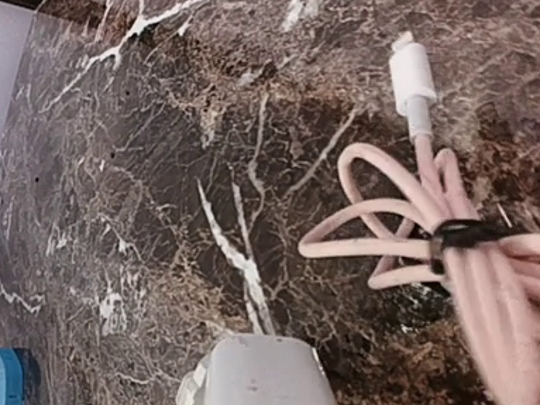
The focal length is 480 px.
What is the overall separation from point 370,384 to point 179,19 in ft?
0.63

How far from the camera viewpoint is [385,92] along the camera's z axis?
13.3 centimetres

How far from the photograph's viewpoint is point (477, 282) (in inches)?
3.48

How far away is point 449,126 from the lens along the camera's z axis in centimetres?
11.7

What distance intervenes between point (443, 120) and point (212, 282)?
0.10m

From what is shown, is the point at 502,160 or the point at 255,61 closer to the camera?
the point at 502,160

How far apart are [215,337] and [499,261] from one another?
112 millimetres

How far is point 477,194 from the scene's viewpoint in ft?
0.35

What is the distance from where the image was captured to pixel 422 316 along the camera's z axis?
113 millimetres

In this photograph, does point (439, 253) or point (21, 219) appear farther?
point (21, 219)

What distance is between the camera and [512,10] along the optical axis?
0.349 ft

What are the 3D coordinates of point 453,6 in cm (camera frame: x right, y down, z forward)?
(5.0, -5.5, 12.0)

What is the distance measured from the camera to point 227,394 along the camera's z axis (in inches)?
3.53

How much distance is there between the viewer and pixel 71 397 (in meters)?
0.27

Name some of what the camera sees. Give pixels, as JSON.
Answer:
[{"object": "bundled pink cable", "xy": [533, 339]}]

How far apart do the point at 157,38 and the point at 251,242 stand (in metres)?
0.14

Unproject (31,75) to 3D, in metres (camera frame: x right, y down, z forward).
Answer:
(-0.249, -0.139, 0.458)

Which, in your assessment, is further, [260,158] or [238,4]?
[238,4]
